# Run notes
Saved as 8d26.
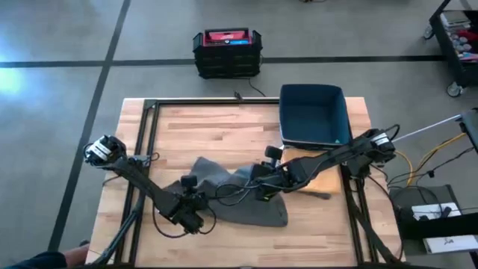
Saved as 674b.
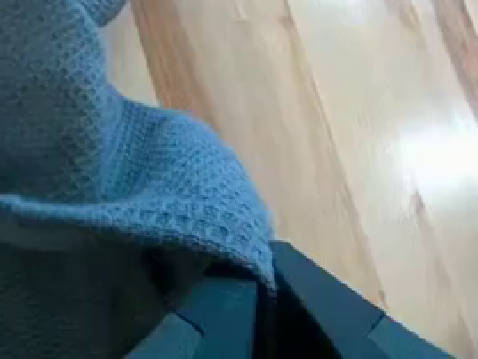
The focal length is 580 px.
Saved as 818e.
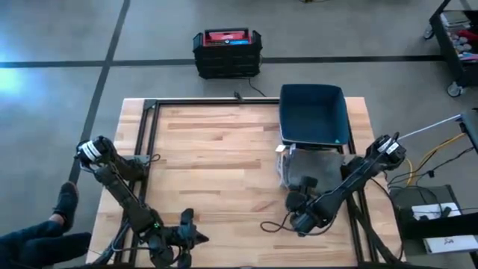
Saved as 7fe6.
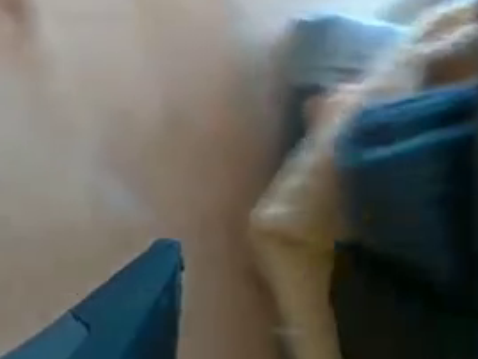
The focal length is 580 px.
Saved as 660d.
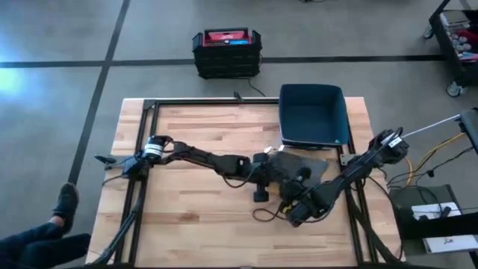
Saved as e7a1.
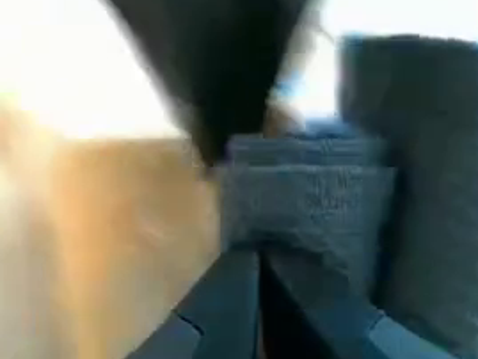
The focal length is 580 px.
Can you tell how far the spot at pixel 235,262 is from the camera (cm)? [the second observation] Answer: The depth at the spot at pixel 235,262 is 9.2 centimeters.
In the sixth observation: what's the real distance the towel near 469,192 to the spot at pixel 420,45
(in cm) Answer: The distance from the towel near 469,192 to the spot at pixel 420,45 is 2.8 centimeters.
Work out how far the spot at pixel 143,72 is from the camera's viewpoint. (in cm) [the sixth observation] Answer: In camera coordinates, the spot at pixel 143,72 has a depth of 21.2 centimeters.
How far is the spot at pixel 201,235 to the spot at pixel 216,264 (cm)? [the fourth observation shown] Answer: The distance of the spot at pixel 201,235 from the spot at pixel 216,264 is about 0.8 centimeters.
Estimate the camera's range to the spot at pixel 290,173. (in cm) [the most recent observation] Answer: Seen from the camera, the spot at pixel 290,173 lies at a depth of 10.0 centimeters.
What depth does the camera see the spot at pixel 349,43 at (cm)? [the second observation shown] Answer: Measured from the camera, the spot at pixel 349,43 is 34.0 centimeters away.
